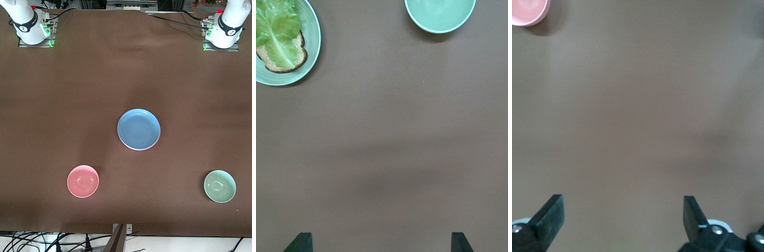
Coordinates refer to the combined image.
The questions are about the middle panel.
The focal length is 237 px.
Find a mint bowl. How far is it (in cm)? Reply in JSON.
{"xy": [439, 13], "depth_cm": 47.6}
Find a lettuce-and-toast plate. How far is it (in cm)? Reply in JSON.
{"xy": [271, 38], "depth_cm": 46.3}
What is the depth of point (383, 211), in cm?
58.8
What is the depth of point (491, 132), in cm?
54.6
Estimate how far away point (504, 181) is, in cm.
57.4
